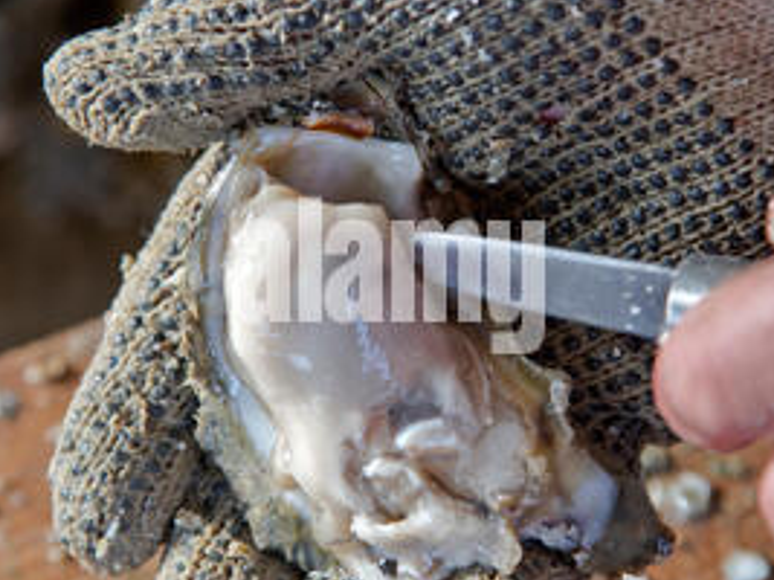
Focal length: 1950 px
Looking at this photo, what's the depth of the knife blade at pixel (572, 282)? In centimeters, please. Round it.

37

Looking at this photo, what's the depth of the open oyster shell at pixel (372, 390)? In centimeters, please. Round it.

40

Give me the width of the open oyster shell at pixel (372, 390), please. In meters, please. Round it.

0.08

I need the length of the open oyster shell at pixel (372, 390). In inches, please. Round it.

5

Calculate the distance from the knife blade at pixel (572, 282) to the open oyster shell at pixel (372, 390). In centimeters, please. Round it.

6

